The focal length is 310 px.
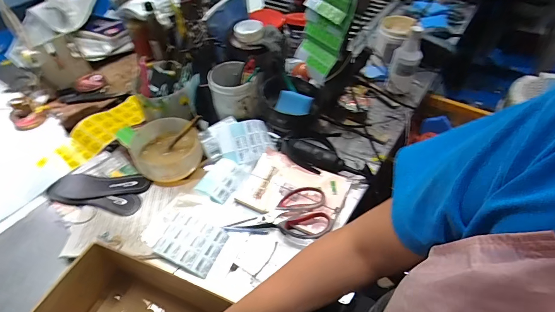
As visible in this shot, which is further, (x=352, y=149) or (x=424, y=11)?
(x=424, y=11)

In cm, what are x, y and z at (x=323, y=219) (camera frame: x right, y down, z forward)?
(9.1, 12.8, 62.2)

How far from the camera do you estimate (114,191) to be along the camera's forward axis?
673mm

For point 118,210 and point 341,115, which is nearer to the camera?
point 118,210

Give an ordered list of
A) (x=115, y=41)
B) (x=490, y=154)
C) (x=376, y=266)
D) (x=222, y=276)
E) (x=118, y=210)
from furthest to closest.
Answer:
(x=115, y=41)
(x=118, y=210)
(x=222, y=276)
(x=376, y=266)
(x=490, y=154)

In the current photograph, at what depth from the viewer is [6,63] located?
1.053 meters

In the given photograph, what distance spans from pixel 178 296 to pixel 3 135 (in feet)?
2.288

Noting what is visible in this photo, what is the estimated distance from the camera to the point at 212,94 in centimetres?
75.2

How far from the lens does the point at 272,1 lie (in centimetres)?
134.9

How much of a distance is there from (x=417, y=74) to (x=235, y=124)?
59.7cm

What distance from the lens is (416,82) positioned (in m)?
0.968

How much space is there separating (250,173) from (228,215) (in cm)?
11.9

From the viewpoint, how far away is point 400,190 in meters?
0.294

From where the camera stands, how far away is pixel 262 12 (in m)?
0.947

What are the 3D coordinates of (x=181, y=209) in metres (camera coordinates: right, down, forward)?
(-0.200, 0.112, 0.635)

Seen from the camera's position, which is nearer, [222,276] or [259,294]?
[259,294]

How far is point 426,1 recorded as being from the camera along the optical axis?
136.3cm

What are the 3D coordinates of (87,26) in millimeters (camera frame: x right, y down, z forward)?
(-666, -452, 1063)

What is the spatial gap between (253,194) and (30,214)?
478 mm

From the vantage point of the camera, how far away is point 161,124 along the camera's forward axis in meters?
0.755

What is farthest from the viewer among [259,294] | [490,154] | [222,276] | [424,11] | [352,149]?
[424,11]

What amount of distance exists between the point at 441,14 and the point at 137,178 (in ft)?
4.126

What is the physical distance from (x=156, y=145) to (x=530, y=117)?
0.716 metres
